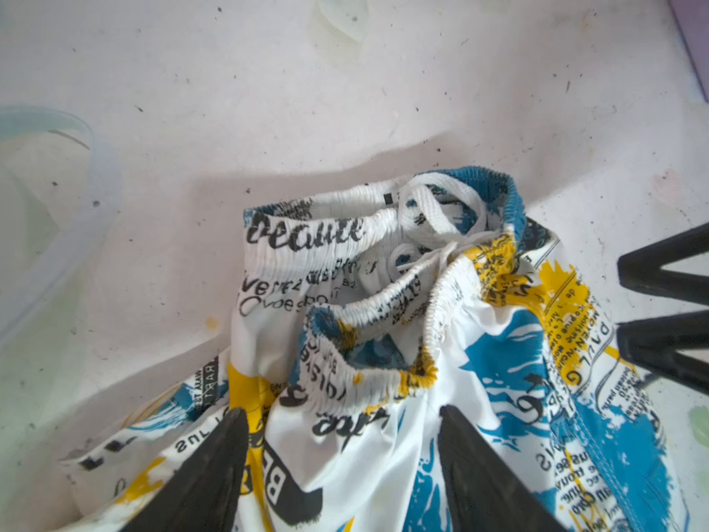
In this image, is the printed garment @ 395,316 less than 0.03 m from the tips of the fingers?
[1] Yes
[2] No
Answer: [2] No
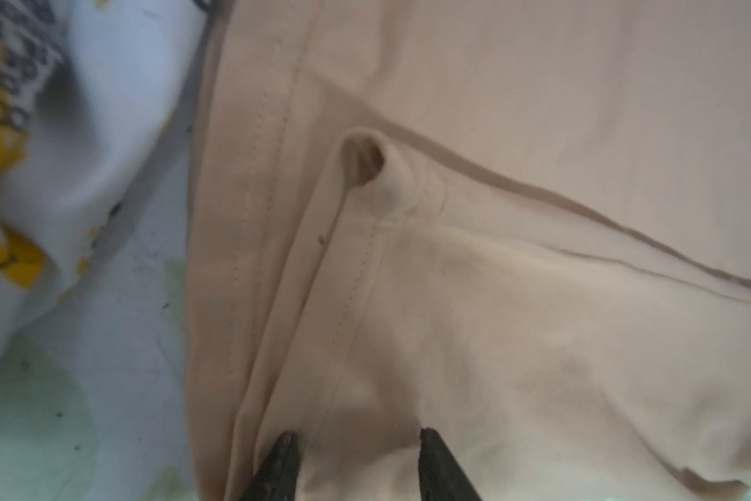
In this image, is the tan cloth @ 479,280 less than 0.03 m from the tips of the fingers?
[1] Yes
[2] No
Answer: [2] No
